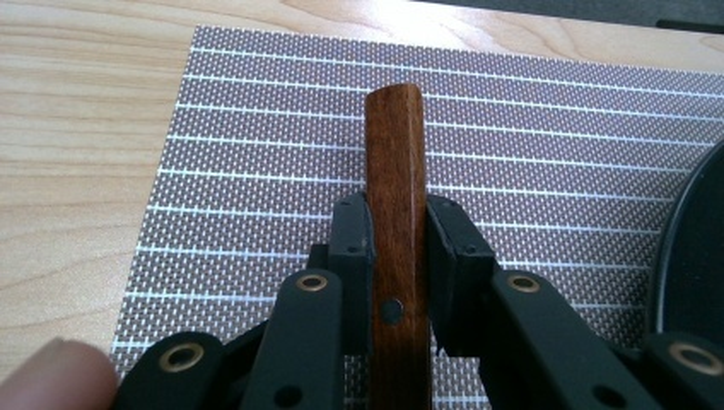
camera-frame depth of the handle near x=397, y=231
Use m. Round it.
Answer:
I'd say 0.09 meters.
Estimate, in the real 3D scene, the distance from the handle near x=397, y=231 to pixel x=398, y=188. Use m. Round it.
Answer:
About 0.01 meters apart.
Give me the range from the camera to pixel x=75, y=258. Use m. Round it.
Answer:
0.10 meters or so.
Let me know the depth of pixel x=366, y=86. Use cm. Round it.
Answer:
Its depth is about 14 centimeters.
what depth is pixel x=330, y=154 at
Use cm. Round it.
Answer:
Close to 13 centimeters.
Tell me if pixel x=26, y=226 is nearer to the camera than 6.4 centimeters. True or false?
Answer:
false
